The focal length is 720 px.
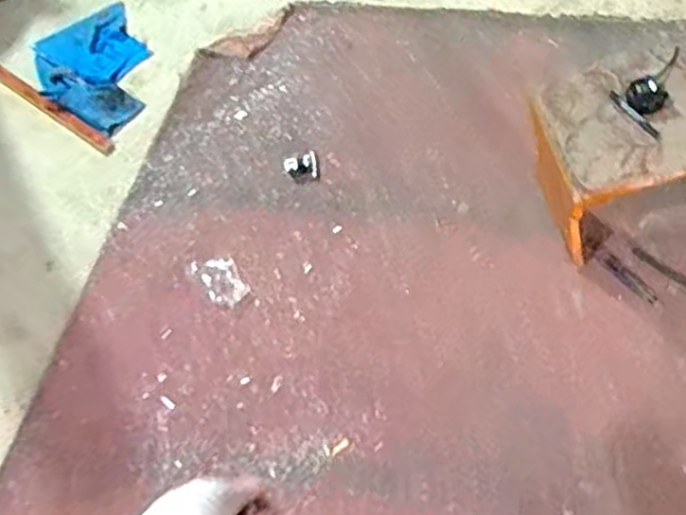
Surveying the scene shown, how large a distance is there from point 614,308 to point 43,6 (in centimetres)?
213.7

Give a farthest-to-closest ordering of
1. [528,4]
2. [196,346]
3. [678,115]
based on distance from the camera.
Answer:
1. [528,4]
2. [196,346]
3. [678,115]

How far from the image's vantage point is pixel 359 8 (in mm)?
2165

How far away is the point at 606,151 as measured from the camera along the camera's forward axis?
1316 mm

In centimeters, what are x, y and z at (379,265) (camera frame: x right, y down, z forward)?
(9.7, 1.7, 177.5)

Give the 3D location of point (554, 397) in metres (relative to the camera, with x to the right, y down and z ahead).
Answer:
(0.459, 0.302, 1.533)

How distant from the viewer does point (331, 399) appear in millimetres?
1671

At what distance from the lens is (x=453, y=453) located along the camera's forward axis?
155.4 cm

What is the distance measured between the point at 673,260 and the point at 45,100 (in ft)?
6.007

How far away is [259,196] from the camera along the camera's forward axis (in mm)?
1983

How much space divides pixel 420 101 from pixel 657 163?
80.2 centimetres

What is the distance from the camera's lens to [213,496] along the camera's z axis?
27.29 inches

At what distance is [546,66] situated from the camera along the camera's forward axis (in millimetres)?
1850

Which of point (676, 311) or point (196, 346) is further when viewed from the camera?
point (196, 346)

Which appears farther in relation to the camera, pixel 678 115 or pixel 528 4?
pixel 528 4

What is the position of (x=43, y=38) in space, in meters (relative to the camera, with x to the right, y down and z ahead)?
(-0.931, -0.713, 2.518)

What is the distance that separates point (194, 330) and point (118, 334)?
17.7cm

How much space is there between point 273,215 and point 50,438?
70.3 centimetres

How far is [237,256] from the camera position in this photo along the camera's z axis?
6.210 ft

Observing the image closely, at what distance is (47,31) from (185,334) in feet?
4.232

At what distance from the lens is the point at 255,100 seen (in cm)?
213.1

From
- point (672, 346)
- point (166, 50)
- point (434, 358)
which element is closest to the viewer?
point (672, 346)

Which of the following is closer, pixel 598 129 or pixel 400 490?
pixel 598 129
